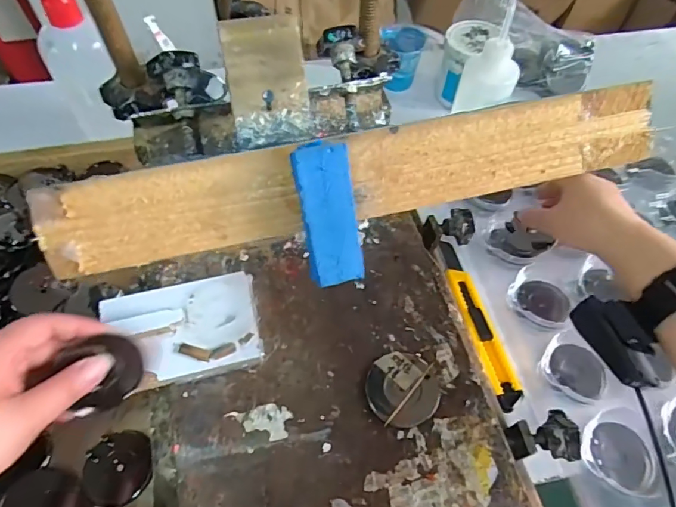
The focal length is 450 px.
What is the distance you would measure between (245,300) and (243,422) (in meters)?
0.095

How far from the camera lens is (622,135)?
14.4cm

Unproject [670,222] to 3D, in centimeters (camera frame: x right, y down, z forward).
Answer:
(37.4, -3.5, 50.9)

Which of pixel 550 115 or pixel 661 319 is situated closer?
pixel 550 115

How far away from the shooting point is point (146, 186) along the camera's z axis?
120 millimetres

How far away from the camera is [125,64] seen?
33.2 cm

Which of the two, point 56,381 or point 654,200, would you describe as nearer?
point 56,381

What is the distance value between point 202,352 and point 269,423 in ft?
0.239

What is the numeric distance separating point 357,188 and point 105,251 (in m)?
0.072

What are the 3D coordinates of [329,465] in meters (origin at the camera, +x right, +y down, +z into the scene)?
(-0.006, 0.152, 0.324)

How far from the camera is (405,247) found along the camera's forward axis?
41.9cm

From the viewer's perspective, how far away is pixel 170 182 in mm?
121

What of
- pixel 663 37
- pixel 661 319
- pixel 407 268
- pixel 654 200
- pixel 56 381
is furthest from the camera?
pixel 663 37

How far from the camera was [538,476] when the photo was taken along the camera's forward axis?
0.384 m

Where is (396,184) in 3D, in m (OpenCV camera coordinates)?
(0.017, -0.021, 0.134)

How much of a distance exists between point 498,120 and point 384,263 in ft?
0.915

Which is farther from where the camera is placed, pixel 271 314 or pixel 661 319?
pixel 271 314

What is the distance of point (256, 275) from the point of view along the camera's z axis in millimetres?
399

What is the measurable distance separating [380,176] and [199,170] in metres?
0.051

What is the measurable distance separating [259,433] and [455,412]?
5.84 inches

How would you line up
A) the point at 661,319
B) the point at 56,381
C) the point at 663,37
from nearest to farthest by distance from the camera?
1. the point at 56,381
2. the point at 661,319
3. the point at 663,37

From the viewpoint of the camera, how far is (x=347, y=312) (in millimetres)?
385

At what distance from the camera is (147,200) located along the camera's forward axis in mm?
121
